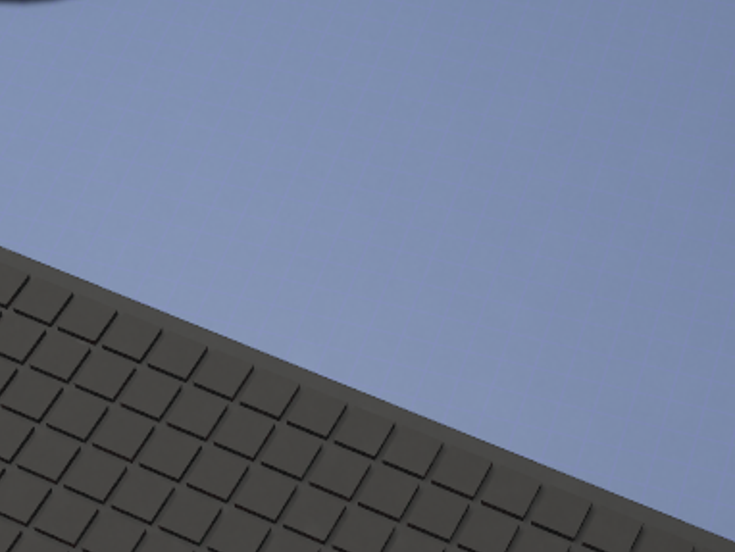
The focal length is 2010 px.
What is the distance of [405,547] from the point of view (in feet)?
2.222

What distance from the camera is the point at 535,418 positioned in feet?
2.389

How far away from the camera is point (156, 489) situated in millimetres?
694

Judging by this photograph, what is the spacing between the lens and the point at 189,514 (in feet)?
2.257

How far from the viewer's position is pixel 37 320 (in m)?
0.743

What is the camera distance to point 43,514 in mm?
690

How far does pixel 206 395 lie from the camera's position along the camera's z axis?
71.8 centimetres

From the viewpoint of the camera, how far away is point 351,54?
33.14 inches

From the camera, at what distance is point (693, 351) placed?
74.5 cm
